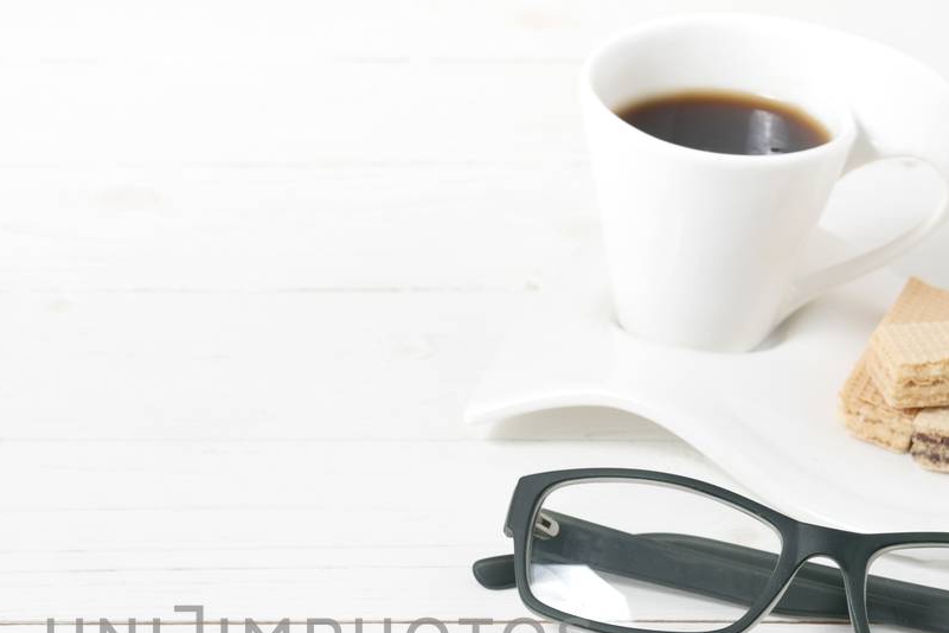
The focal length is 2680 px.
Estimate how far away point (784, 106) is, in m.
0.614
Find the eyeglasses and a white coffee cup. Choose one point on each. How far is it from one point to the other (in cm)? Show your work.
Eyeglasses: pixel (871, 584), depth ≈ 56.3 cm
White coffee cup: pixel (754, 205), depth ≈ 58.5 cm
Gap in the image plane ≈ 8.6 cm
Depth gap = 58.5 − 56.3 = 2.2 cm
Straight-line distance = √(gap in the image plane² + depth gap²) = √(8.6² + 2.2²) = 8.9 cm
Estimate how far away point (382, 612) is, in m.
0.577
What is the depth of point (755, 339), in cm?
61.9
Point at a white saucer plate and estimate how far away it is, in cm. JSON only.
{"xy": [808, 430], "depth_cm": 59.7}
